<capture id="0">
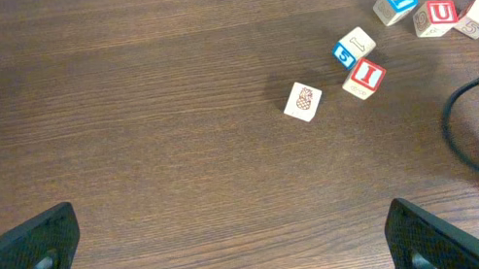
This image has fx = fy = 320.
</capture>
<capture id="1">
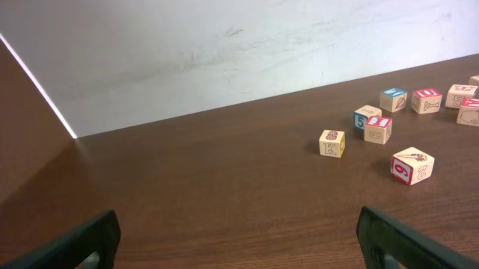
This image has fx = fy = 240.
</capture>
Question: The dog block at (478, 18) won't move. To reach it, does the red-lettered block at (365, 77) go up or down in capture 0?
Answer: Up

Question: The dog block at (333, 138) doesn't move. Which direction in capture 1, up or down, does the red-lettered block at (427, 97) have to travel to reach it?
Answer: Down

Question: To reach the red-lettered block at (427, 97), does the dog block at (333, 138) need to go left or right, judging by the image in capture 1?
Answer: Right

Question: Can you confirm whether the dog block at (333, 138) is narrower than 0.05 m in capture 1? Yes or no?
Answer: Yes

